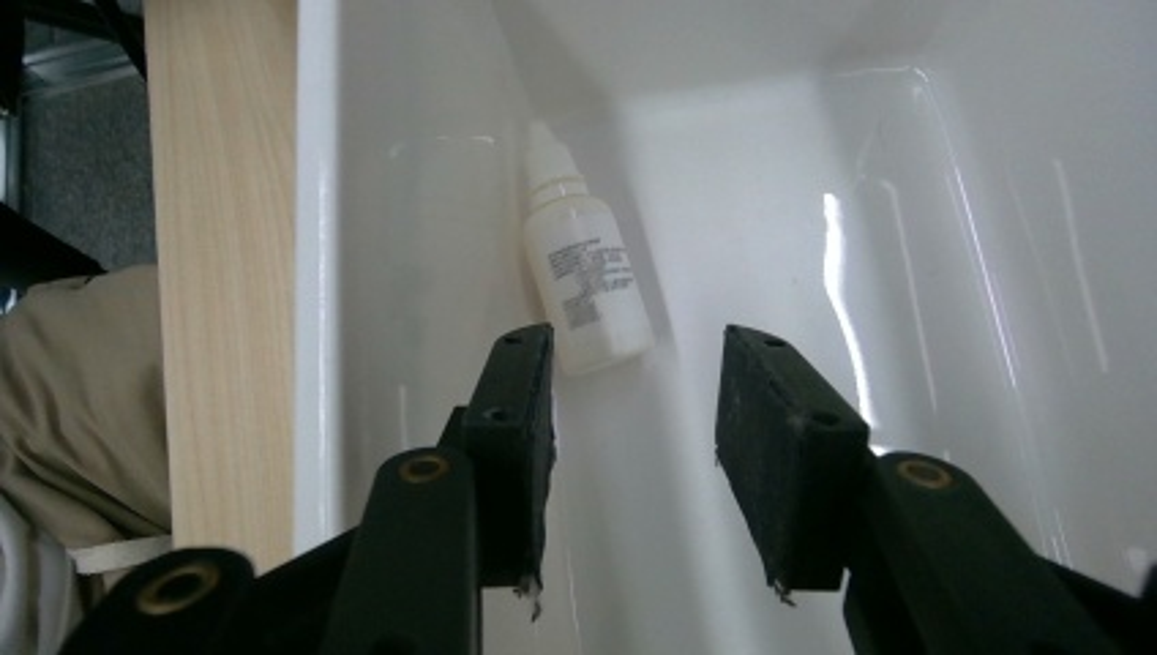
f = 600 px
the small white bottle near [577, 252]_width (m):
0.029
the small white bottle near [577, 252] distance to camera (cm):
18.8
